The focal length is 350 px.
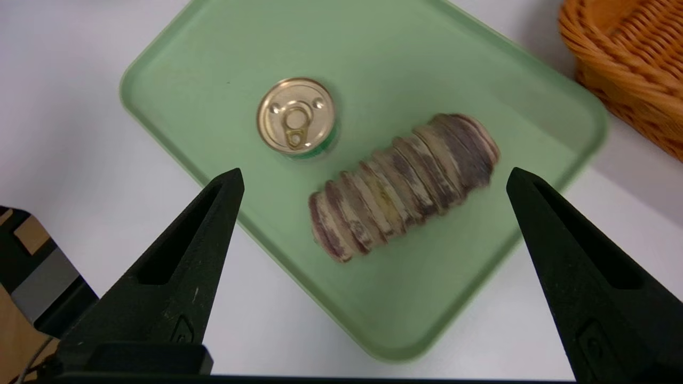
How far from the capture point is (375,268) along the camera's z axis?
28.2 centimetres

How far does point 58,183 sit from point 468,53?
1.364 ft

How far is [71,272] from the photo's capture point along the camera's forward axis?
0.43m

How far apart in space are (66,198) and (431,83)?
0.37 m

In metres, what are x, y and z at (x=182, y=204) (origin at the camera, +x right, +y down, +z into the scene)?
(-0.150, 0.010, 0.320)

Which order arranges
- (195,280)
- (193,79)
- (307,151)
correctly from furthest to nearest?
(193,79)
(307,151)
(195,280)

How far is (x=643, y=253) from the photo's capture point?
10.10 inches

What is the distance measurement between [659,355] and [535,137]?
0.26m

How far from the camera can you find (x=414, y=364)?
26.6cm

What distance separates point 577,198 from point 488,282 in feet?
0.32

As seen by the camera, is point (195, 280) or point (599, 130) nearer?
point (195, 280)

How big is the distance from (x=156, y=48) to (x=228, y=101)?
4.13 inches

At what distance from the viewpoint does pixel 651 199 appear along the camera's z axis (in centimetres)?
26.3

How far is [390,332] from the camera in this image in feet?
0.89

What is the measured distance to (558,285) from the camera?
8.7 cm

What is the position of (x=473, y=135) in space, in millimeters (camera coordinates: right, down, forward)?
(95, -43, 254)

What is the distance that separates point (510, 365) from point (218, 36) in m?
0.39

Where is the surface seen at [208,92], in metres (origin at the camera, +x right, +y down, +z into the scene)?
(-0.133, -0.100, 0.337)

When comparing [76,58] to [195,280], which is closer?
[195,280]

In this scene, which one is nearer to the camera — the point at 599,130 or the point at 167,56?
the point at 599,130

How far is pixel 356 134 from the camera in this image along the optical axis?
0.31 m

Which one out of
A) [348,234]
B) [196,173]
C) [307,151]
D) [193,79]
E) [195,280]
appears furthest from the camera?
[193,79]

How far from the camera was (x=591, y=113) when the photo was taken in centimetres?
27.7
